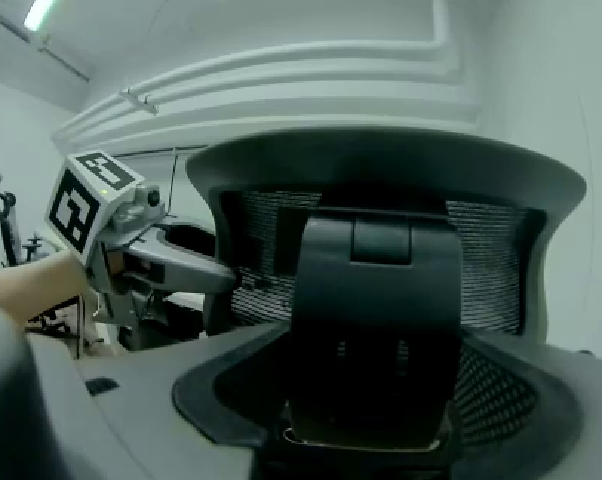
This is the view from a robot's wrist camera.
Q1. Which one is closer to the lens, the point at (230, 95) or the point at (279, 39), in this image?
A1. point at (279, 39)

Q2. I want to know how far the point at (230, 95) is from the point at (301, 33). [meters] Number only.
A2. 0.73

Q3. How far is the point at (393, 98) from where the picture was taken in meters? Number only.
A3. 1.23

